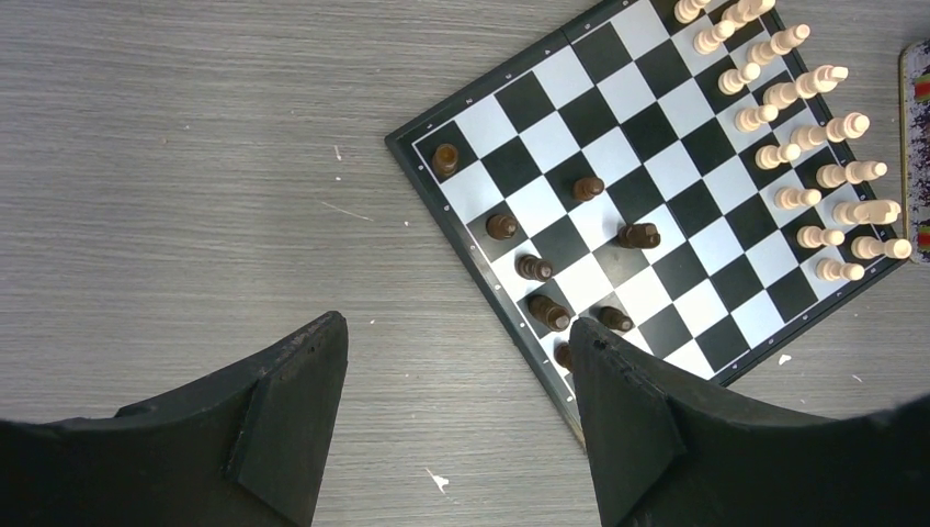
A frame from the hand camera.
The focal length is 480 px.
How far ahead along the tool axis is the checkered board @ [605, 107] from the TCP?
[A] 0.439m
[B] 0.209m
B
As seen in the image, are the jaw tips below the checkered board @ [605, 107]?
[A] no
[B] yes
B
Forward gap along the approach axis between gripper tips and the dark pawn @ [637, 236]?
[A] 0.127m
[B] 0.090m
A
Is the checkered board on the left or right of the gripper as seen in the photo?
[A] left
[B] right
B
